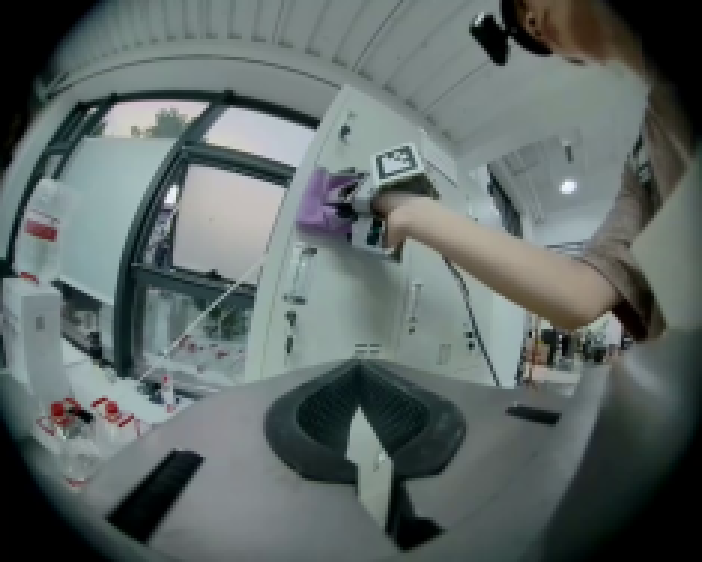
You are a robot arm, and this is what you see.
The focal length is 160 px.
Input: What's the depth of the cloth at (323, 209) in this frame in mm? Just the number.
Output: 284
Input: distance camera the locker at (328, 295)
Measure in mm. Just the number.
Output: 312
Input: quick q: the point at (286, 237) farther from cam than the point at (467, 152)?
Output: no
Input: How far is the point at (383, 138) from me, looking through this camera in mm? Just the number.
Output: 410
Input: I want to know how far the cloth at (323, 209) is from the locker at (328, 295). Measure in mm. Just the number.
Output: 161
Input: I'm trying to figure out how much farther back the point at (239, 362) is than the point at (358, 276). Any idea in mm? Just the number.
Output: 781
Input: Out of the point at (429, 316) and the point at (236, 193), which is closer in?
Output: point at (429, 316)
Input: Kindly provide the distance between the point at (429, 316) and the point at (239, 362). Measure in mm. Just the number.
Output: 1458
